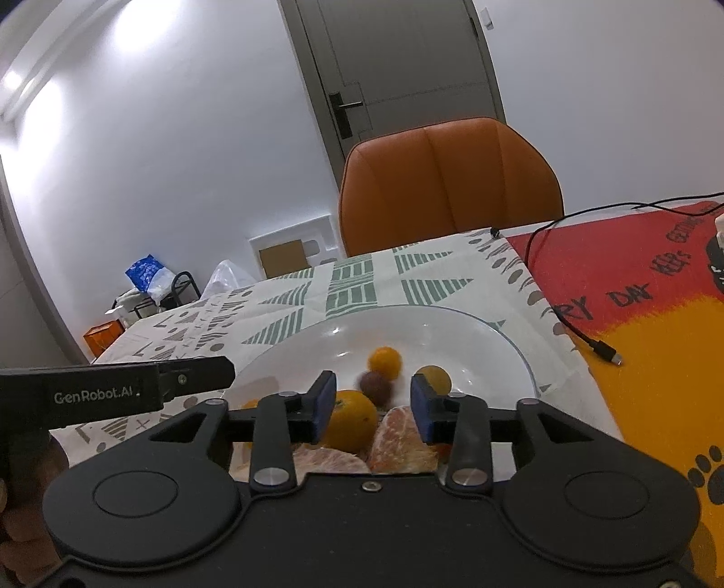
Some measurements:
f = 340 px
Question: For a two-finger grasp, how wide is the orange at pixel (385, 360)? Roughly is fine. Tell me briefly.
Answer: 22 mm, roughly.

